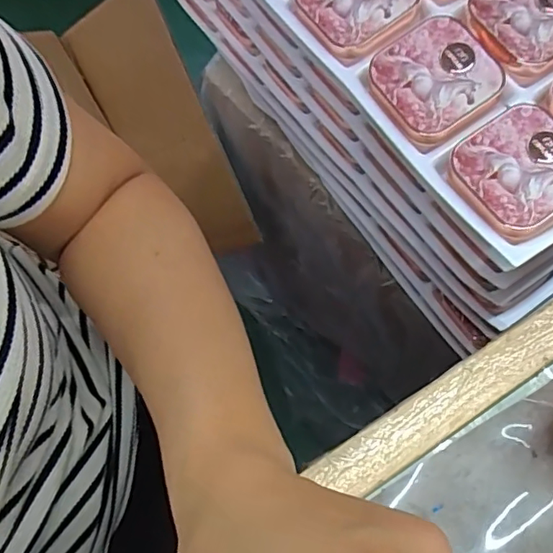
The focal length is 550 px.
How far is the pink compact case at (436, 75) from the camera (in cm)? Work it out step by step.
Endpoints: (389, 117), (479, 44)
True span: about 8.0 cm
Span in pixels = sqrt((479 - 389)^2 + (117 - 44)^2) = 116 px
Distance = focal length * true span / span in pixels = 550 * 8.0 / 116 = 37.9 cm
